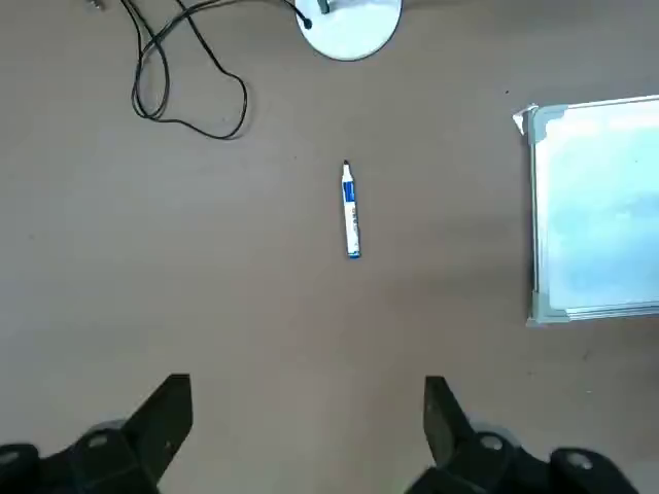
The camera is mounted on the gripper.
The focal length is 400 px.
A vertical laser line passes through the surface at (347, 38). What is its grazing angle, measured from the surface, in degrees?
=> 84°
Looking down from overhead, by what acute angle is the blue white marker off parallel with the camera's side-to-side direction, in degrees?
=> 85°
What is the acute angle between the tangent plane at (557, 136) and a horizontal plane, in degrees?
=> 2°
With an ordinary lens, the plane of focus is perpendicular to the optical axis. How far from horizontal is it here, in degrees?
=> 8°
